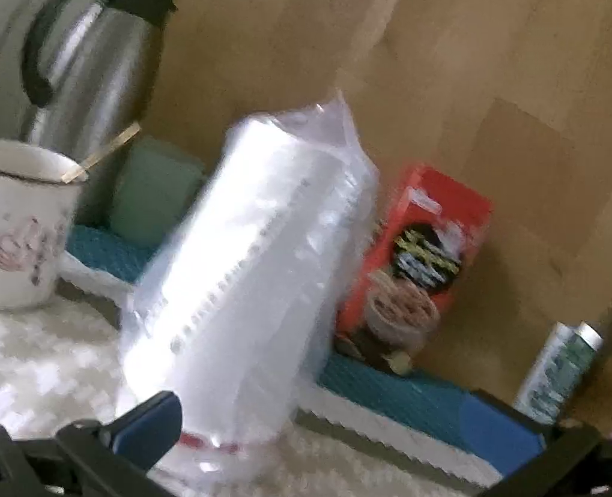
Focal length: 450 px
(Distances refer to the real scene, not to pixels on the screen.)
The point at column 129, row 1 and the point at column 39, row 240 are 0.268 metres apart.
Along the camera's viewing axis, the point at column 434, row 152 is 0.464 metres out.
Of the point at column 193, row 200 and the point at column 129, row 1, nearest the camera position is the point at column 129, row 1.
